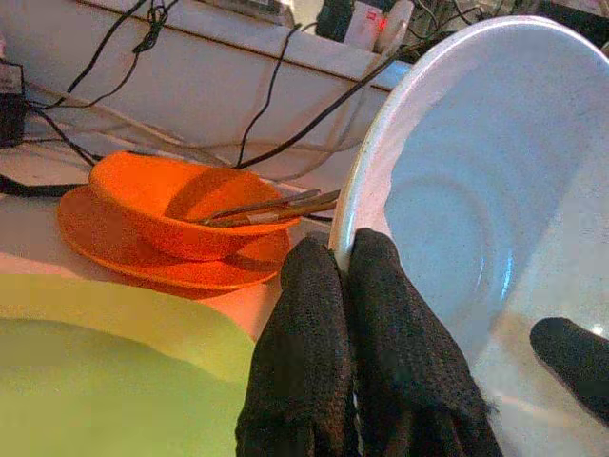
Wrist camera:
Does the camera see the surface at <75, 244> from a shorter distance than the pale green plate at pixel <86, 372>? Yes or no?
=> no
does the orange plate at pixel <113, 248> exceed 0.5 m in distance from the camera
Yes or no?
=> no
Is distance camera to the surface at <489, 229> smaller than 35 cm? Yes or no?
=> yes
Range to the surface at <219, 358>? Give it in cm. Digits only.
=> 24.2
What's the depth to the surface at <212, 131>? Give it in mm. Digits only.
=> 519
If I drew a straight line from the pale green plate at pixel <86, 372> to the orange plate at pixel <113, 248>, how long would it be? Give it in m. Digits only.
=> 0.133
